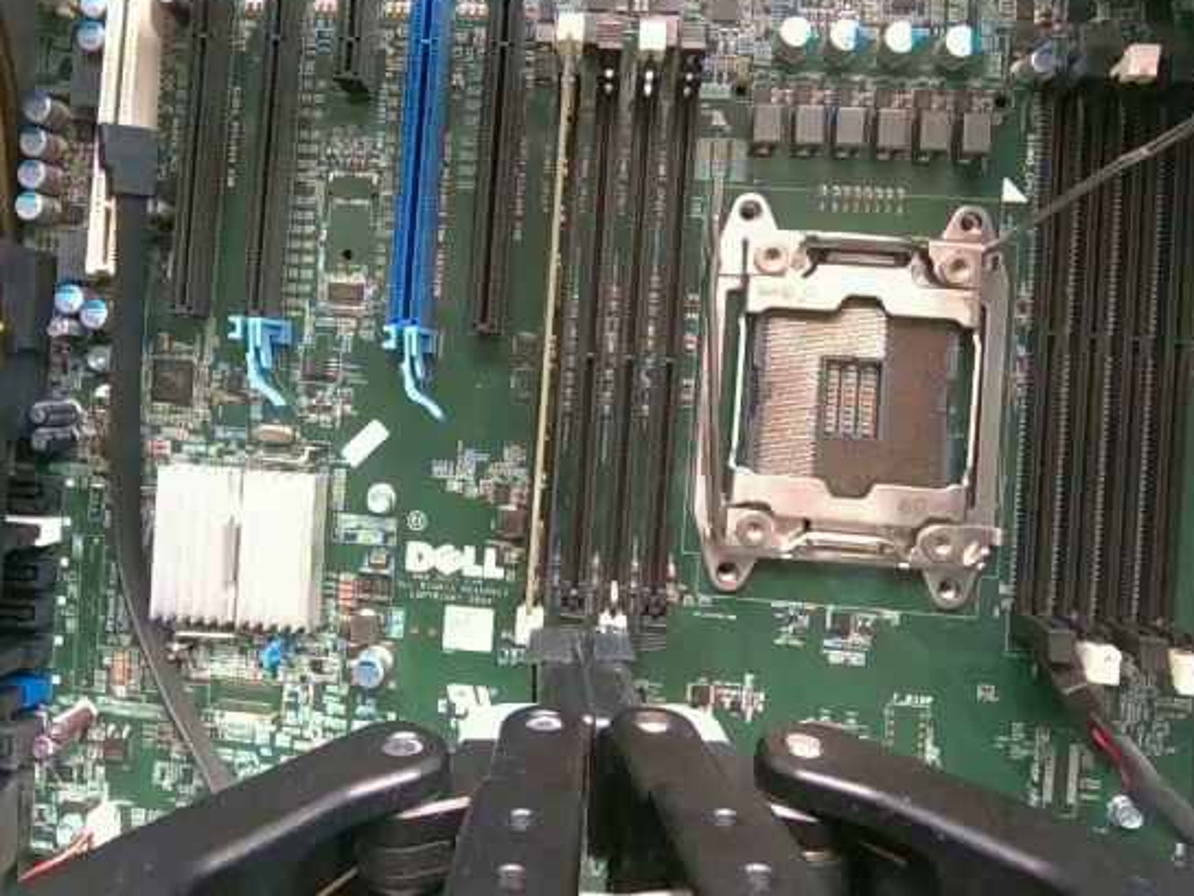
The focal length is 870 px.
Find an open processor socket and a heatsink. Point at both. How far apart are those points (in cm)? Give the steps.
Open processor socket: pixel (842, 404), depth ~ 22.1 cm
Heatsink: pixel (237, 544), depth ~ 22.7 cm
Offset in the image plane ~ 16.2 cm
Depth offset = 22.7 - 22.1 = 0.6 cm
Straight-line distance = sqrt(offset in the image plane**2 + depth offset**2) = sqrt(16.2**2 + 0.6**2) = 16.2 cm
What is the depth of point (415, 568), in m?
0.232
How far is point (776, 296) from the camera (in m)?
0.219
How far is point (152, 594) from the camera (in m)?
0.234
